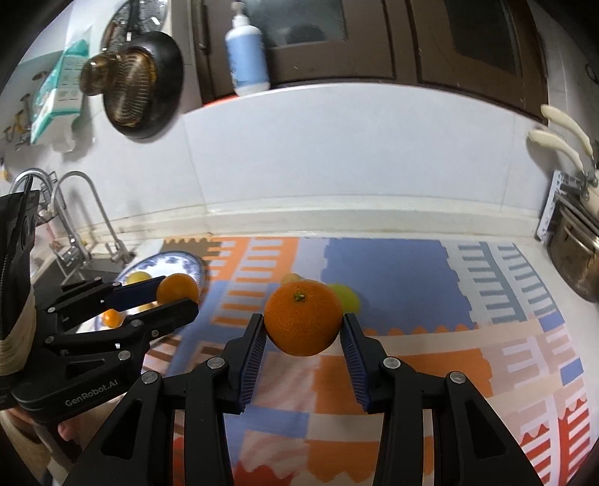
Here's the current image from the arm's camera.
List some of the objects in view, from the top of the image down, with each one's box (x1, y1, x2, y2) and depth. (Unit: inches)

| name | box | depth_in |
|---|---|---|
| metal faucet | [48, 170, 133, 265] | 15.9 |
| blue and white plate | [79, 251, 205, 332] | 14.2 |
| green fruit | [328, 283, 361, 314] | 8.3 |

